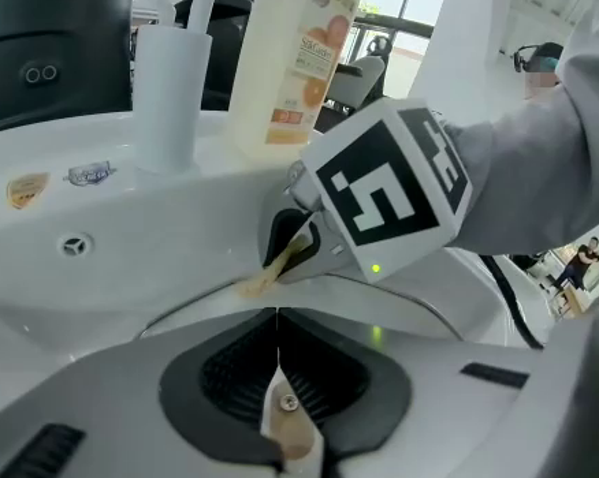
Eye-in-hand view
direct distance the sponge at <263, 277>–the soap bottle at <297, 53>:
22 centimeters.
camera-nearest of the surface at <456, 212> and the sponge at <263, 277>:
The surface at <456, 212>.
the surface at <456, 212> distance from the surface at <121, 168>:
23 centimeters.
